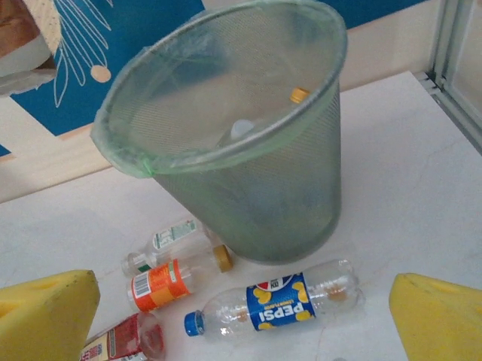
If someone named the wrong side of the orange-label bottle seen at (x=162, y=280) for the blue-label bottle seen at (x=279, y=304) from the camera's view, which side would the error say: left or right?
left
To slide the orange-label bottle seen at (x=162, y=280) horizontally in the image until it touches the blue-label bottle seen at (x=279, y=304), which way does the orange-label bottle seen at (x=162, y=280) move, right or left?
right
